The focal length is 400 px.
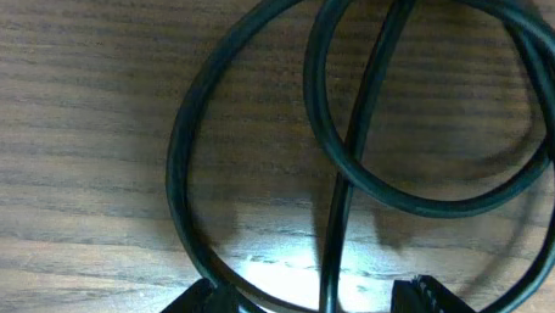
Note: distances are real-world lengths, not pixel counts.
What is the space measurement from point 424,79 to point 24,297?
0.413 ft

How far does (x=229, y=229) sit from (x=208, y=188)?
1.3 cm

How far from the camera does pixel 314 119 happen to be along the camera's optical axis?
93 mm

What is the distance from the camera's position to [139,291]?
116mm

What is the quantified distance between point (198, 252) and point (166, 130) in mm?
34

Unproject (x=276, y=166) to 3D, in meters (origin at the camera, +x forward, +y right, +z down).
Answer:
(0.105, 0.000, 0.003)

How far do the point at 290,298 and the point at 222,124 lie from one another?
53 millimetres

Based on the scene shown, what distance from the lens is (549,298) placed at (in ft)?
0.36

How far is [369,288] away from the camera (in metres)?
0.11

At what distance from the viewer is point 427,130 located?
10.1 centimetres

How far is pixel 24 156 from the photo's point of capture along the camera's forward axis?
108mm

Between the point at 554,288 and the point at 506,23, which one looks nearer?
the point at 506,23

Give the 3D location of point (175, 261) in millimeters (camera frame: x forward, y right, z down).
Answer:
(113, -28, 29)

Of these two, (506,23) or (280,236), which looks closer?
(506,23)

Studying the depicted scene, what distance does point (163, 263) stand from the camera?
113mm

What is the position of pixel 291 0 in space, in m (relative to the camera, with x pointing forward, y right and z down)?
(0.094, 0.004, -0.037)

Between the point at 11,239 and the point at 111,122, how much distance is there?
4.5 cm

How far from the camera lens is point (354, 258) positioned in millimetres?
110

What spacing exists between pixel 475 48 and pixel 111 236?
108 mm

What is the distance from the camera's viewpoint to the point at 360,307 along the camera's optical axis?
113 mm
